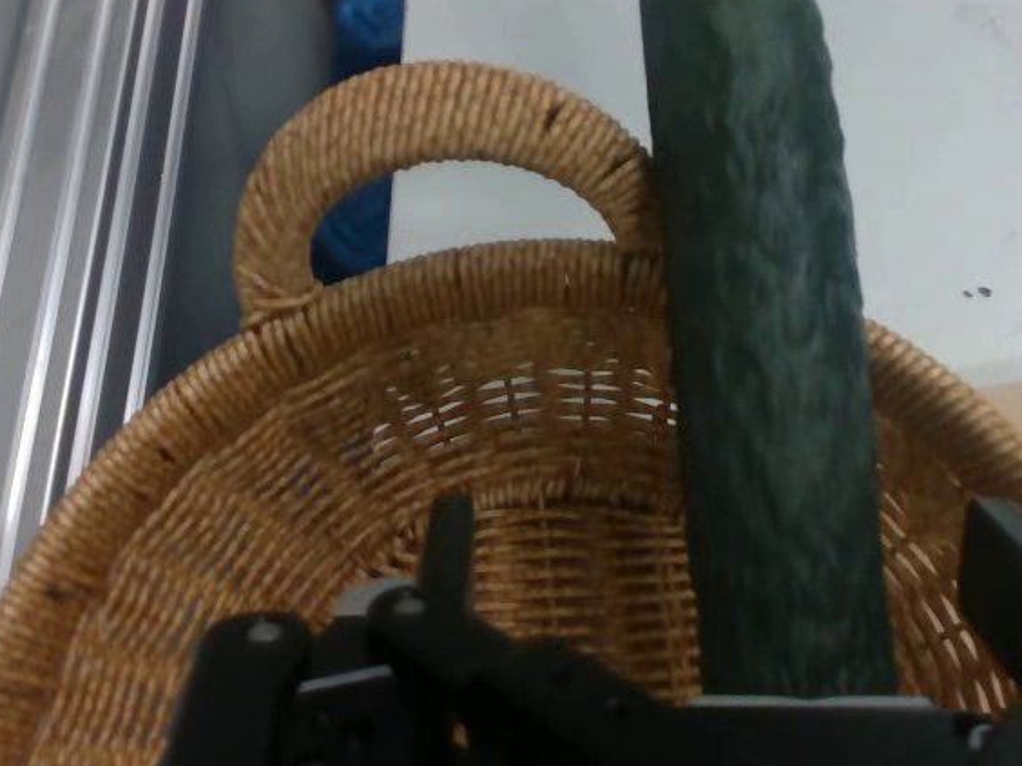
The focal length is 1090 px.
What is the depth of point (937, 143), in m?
0.359
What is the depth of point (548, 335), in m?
0.286
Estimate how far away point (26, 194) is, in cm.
48.6
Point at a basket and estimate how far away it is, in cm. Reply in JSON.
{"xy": [167, 531], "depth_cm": 28.3}
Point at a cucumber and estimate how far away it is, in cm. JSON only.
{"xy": [758, 314], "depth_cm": 20.1}
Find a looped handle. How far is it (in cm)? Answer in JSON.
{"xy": [424, 104], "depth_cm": 23.1}
